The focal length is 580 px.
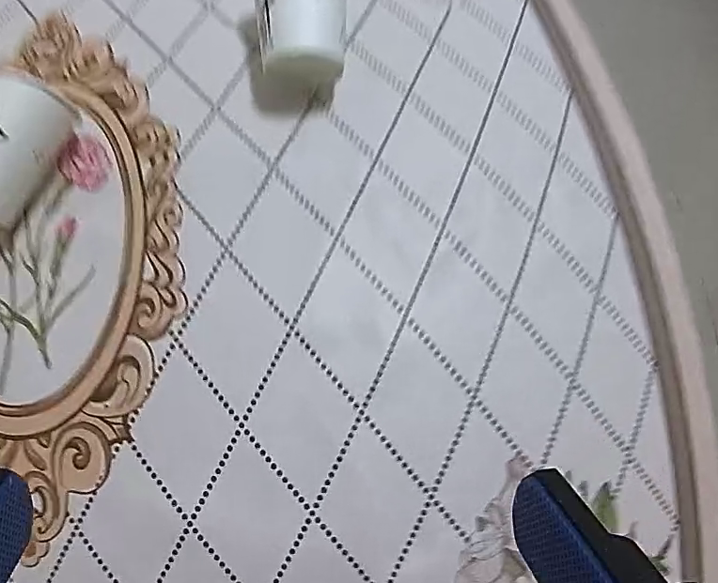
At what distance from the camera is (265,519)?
0.981ft

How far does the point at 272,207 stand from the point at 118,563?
0.771 feet

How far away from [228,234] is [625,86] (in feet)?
4.768

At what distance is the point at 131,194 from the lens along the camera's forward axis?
13.80 inches

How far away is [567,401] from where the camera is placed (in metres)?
0.341

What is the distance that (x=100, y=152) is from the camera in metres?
0.358

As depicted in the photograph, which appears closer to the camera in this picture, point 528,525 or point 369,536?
point 528,525

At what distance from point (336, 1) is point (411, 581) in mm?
366

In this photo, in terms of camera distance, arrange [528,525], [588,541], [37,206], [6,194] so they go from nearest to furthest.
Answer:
[588,541] → [528,525] → [6,194] → [37,206]

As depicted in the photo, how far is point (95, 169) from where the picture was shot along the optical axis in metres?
0.353

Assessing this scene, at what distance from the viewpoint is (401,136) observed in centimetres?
38.7

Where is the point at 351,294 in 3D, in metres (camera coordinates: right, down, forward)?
(-0.005, 0.002, 0.346)

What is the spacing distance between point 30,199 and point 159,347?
0.468 ft

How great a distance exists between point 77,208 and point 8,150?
64 mm

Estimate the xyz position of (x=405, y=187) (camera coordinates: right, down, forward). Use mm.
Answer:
(31, -68, 374)

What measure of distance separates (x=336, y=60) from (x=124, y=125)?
0.153 meters

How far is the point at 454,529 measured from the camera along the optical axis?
0.309m

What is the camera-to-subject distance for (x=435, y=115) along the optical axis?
39.6 centimetres

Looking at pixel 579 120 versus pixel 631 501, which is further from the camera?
pixel 579 120

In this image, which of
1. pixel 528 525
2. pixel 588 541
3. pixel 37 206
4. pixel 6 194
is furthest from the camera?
pixel 37 206

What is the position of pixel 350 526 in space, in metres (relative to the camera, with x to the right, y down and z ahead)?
(-0.002, 0.130, 0.304)

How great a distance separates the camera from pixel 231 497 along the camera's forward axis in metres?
0.301

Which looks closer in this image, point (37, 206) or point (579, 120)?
point (37, 206)
